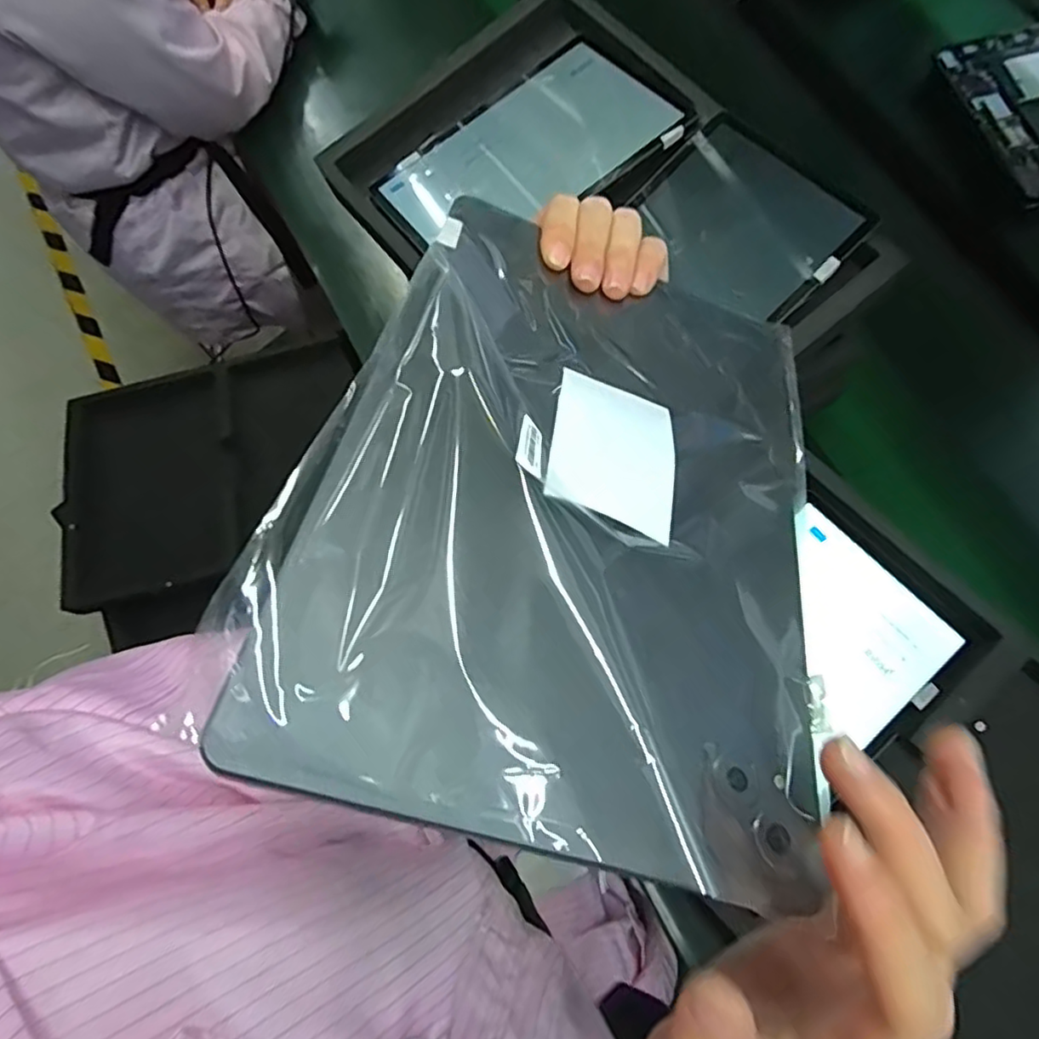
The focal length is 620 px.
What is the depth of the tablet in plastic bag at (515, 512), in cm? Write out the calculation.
Edges: (506, 210), (506, 845)
Real size ≈ 21.8 cm
Size in pixels = 845 − 210 = 635 px
Distance = focal length × real size / size in pixels = 620 × 21.8 / 635 = 21.3 cm
